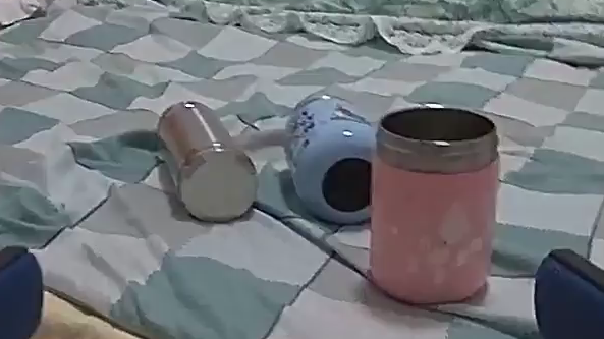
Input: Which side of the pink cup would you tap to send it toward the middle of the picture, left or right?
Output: right
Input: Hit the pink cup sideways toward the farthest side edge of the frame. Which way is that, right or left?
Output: left
